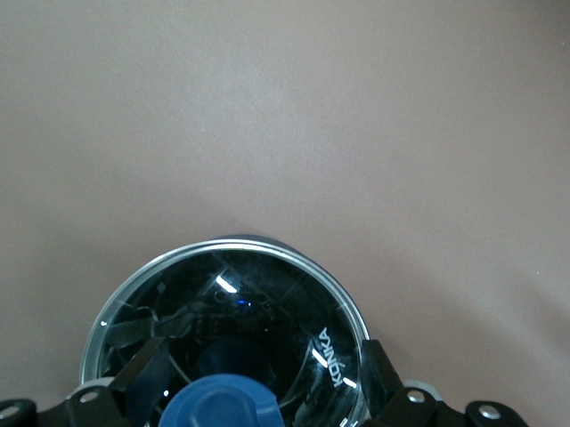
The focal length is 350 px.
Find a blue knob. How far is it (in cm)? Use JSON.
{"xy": [223, 406], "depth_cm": 16.4}
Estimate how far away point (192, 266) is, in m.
0.213
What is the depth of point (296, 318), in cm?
21.8
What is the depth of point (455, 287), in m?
0.301
